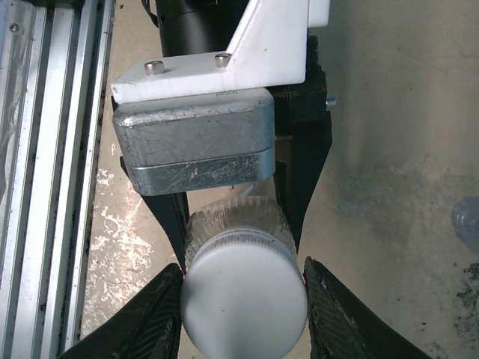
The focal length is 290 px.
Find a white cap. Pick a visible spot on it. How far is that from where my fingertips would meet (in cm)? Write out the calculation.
Where the fingertips would meet: pixel (244, 277), depth ≈ 9.6 cm
White cap: pixel (243, 329), depth ≈ 9.1 cm
Forward = object depth - fingertip depth = 9.1 - 9.6 = -0.5 cm
Right of the fingertips ≈ 0.0 cm
Down from the fingertips ≈ 1.5 cm
Straight-line distance = √(forward² + right² + down²) = √((-0.5)² + 0.0² + 1.5²) = 1.6 cm
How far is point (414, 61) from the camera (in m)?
0.30
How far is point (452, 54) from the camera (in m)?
0.30
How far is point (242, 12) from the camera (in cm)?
14.2
